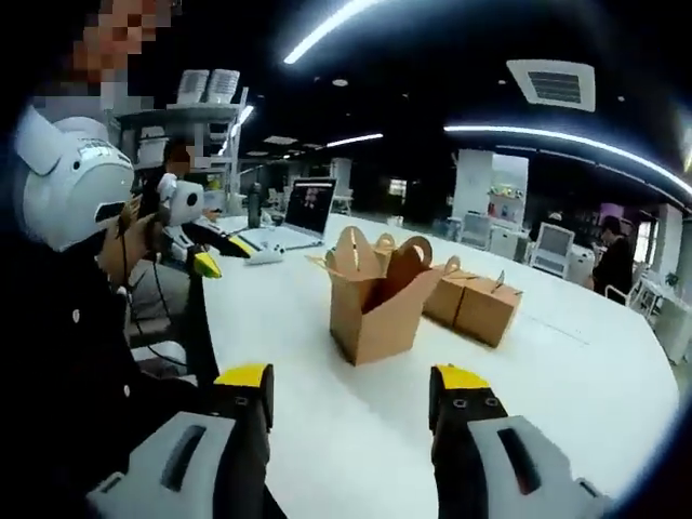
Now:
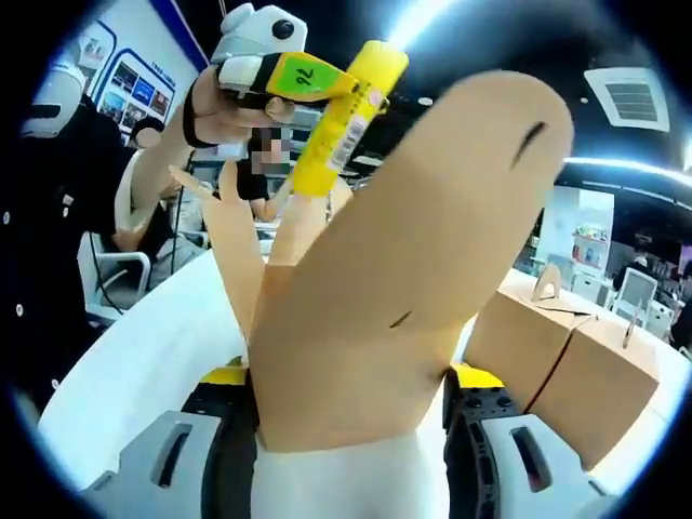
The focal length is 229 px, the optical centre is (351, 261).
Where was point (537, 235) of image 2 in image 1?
[452, 195]
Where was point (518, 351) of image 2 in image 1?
[441, 299]
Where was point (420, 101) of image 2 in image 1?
[334, 82]
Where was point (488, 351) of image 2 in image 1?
[426, 301]
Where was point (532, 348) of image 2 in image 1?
[447, 296]
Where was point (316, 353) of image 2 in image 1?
[388, 309]
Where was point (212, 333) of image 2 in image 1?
[285, 330]
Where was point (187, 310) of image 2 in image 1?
[252, 323]
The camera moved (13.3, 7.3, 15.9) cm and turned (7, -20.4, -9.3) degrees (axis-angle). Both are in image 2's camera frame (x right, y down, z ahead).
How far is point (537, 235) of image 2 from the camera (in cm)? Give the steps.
Match in image 1: (452, 195)
Lens distortion: too large to triangulate
Depth ≈ 379.9 cm
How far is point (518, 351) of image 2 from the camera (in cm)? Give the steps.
Match in image 1: (441, 299)
Lens distortion: too large to triangulate
Depth ≈ 13.9 cm
